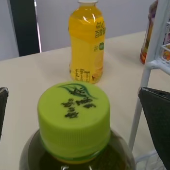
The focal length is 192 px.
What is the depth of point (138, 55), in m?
0.454
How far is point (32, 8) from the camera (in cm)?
55.5
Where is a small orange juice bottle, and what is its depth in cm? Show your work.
Pixel: (86, 41)
Edge pixels: (70, 41), (104, 41)
Size in the image = 104 - 70 = 34 px
Real size ≈ 5.7 cm
Depth = focal length * real size / size in the image = 192 * 5.7 / 34 = 32.2 cm
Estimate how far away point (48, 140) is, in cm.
6.9
